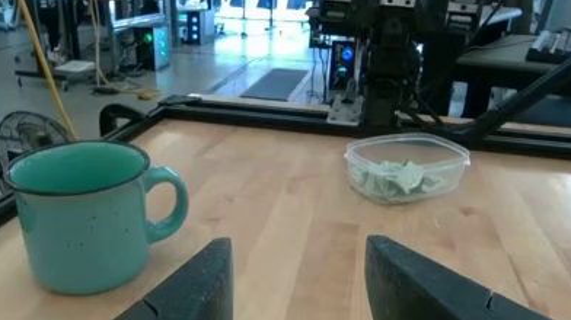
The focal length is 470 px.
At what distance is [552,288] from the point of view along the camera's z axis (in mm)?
419

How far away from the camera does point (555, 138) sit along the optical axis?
0.775 meters

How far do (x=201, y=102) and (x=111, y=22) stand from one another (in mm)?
3740

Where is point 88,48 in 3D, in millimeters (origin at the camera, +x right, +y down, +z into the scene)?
(-1945, -1097, 4523)

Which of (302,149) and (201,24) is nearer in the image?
(302,149)

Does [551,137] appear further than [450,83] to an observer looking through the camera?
No

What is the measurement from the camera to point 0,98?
3495mm

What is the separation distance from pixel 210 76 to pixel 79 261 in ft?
13.149

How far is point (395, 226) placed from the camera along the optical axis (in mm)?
504

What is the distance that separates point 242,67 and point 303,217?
4171 mm

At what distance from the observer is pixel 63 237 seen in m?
0.337

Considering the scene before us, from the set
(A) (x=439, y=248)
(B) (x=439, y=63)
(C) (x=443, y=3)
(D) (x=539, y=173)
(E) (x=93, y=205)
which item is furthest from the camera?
(B) (x=439, y=63)

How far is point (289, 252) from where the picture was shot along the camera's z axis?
1.459 feet

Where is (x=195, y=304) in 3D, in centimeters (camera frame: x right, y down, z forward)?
(-1.4, 2.2, 7.1)

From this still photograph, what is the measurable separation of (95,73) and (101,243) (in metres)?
4.319

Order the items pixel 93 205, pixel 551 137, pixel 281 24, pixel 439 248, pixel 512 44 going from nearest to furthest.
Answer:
pixel 93 205, pixel 439 248, pixel 551 137, pixel 512 44, pixel 281 24

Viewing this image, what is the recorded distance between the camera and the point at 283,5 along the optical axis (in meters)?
4.612

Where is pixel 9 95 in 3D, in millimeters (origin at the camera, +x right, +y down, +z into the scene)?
(-2192, -516, 3590)

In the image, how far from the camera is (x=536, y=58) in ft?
3.699

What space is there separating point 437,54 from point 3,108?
3194 mm

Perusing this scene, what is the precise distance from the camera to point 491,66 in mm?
1178

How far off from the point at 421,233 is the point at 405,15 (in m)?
0.258

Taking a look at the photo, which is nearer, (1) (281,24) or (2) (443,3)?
(2) (443,3)
